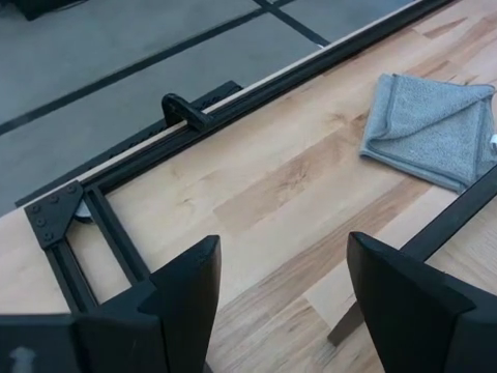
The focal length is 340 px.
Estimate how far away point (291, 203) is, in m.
0.381
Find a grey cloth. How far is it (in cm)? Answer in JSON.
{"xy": [429, 133], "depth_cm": 42.0}
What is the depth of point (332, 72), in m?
0.505
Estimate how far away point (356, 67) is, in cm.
50.8
